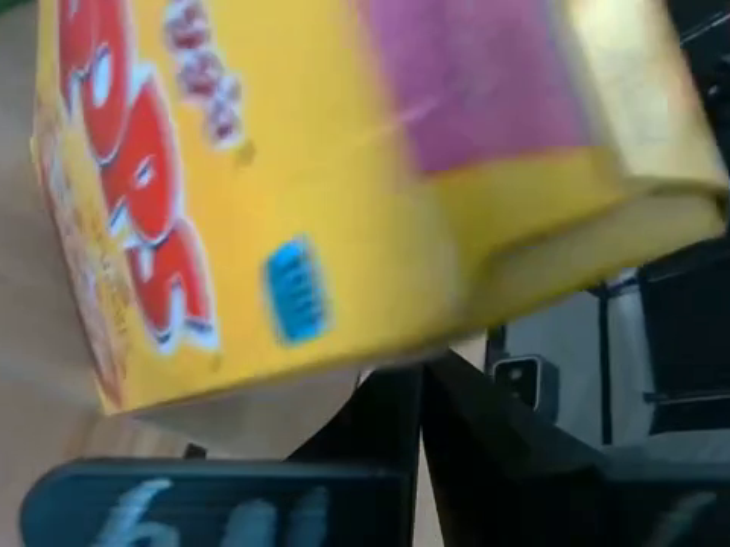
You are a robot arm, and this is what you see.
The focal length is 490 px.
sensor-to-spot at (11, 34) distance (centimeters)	13.4
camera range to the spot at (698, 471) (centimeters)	3.5
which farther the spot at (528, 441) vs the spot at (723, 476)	spot at (528, 441)
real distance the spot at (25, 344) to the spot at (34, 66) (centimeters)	7.6
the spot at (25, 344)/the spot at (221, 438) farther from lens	spot at (221, 438)
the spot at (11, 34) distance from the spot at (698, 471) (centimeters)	17.4
